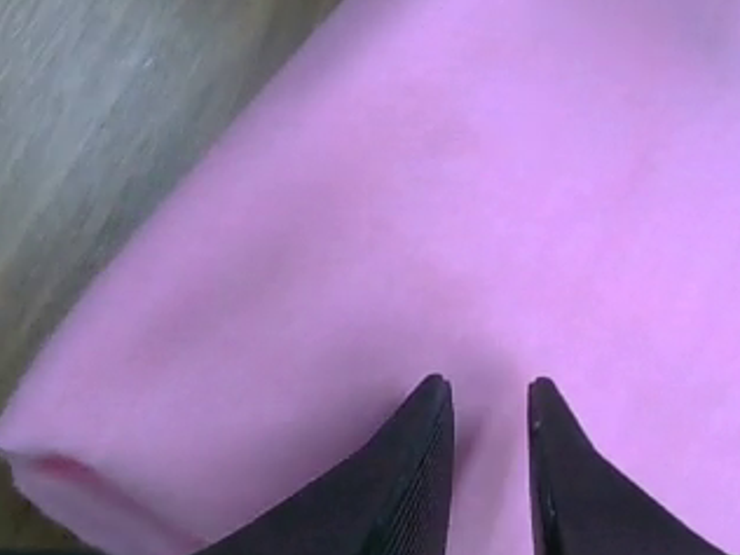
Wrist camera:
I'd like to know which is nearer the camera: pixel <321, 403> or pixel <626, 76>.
Pixel <321, 403>
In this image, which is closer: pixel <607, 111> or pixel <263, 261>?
Pixel <263, 261>
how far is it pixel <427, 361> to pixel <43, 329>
6.1 cm
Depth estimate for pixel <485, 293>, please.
16.2 cm
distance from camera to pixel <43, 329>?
15.2 cm
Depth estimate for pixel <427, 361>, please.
15.8 cm
